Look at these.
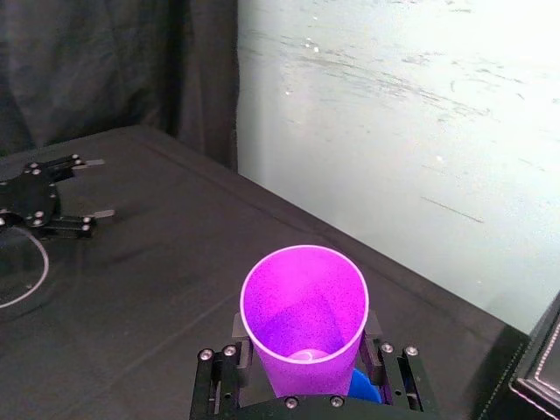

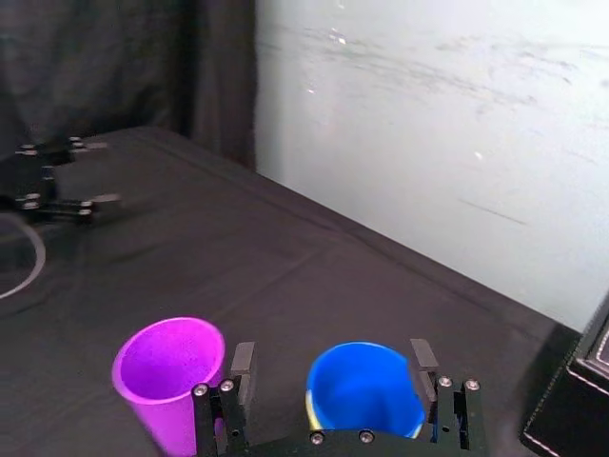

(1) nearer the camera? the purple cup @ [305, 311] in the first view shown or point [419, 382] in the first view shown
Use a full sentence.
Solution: Of the purple cup @ [305, 311] in the first view shown and point [419, 382] in the first view shown, the camera is closer to point [419, 382] in the first view shown.
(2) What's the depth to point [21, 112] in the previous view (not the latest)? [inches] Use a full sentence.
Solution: In camera coordinates, point [21, 112] in the previous view (not the latest) has a depth of 26.8 inches.
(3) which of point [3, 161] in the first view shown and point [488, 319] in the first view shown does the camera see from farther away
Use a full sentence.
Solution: Depth comparison of point [3, 161] in the first view shown and point [488, 319] in the first view shown: the farther is point [3, 161] in the first view shown.
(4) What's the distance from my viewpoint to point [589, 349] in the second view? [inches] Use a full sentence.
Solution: From where the picture was taken, point [589, 349] in the second view is about 8.8 inches away.
